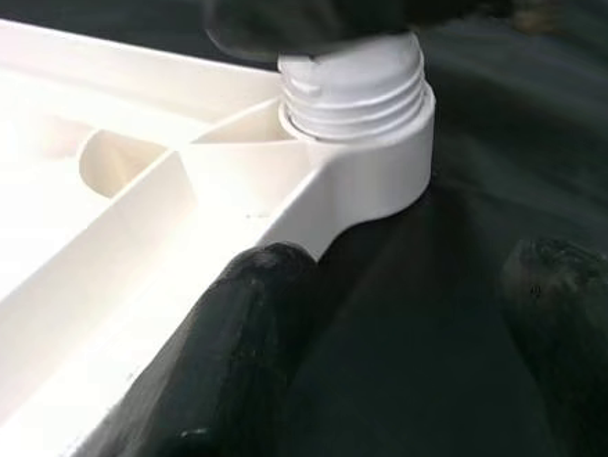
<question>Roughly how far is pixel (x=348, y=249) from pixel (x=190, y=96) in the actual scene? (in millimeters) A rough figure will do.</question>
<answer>88 millimeters</answer>
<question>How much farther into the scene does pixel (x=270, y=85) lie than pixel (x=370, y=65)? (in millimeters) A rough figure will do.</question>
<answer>42 millimeters</answer>
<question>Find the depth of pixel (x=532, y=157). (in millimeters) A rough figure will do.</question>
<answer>236 millimeters</answer>
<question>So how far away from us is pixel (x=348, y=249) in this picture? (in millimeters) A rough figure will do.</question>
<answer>217 millimeters</answer>
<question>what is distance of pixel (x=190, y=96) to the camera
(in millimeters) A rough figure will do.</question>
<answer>230 millimeters</answer>
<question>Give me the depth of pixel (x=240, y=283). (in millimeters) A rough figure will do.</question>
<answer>80 millimeters</answer>
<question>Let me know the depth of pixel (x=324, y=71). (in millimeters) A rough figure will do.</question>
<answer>176 millimeters</answer>
